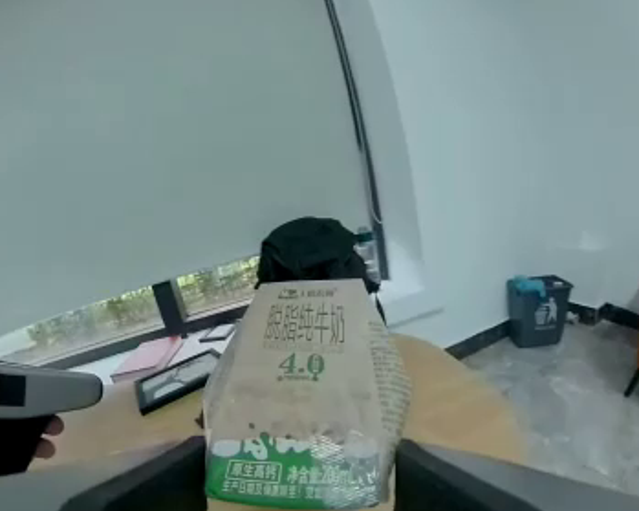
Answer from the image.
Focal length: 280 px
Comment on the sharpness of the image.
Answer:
Slightly soft and low resolution.
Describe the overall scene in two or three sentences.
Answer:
A gripper holds a package with Chinese text above a round table in a room with pale walls. A black bag and some flat items sit by a window with its blind mostly lowered. A bin stands on the floor near the wall on the right.
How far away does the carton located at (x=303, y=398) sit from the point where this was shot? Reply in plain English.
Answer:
8.1 cm.
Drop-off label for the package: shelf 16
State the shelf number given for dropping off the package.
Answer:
The package should go to shelf 16.
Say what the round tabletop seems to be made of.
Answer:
It seems to be made of wood or a wood-look laminate.
